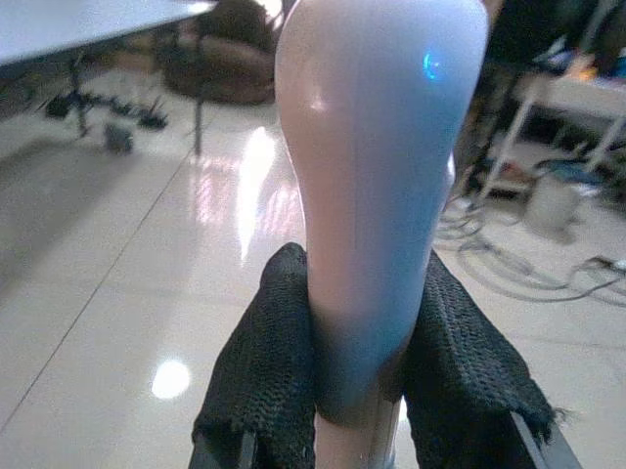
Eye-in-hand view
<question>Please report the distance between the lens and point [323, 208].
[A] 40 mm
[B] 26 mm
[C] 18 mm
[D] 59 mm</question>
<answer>[D] 59 mm</answer>
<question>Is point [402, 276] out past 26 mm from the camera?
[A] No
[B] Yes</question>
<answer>[B] Yes</answer>
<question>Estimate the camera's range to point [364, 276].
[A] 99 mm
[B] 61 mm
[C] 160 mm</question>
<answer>[B] 61 mm</answer>
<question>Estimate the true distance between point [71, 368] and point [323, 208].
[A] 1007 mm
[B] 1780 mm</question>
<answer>[A] 1007 mm</answer>
